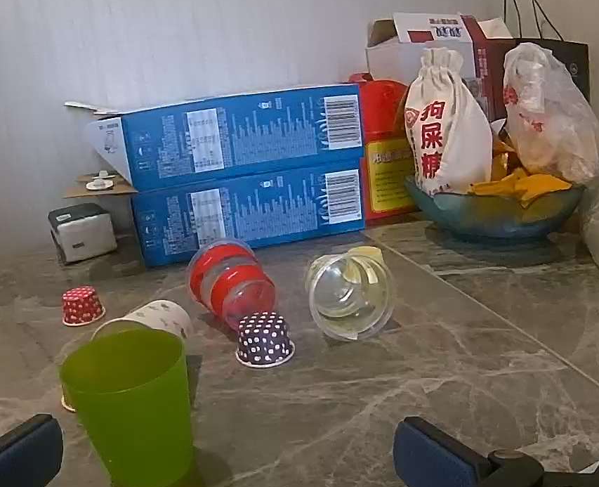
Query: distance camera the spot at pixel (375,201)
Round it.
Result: about 77 cm
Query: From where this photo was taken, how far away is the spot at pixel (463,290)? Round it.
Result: about 52 cm
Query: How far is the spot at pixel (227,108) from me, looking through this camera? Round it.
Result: about 64 cm
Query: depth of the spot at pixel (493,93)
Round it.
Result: about 93 cm
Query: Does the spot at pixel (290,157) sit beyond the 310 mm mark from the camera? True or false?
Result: true
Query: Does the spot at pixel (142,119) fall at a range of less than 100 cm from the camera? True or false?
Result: true
